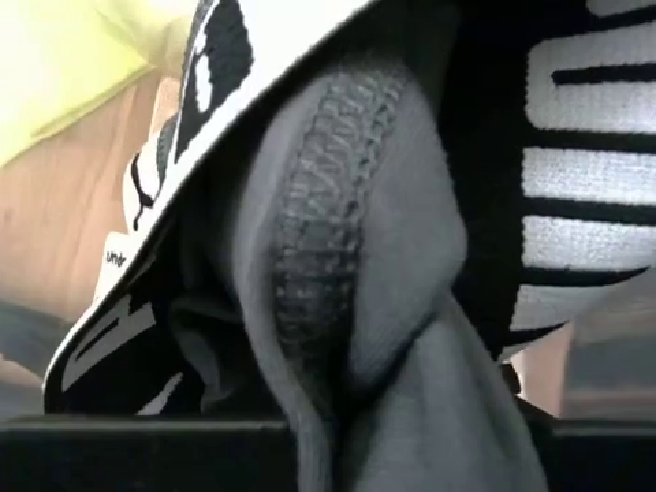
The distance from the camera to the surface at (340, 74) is 6.2cm.
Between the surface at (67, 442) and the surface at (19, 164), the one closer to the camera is the surface at (67, 442).
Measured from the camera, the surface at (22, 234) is 25.7cm away.
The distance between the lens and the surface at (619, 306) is 31.1cm.
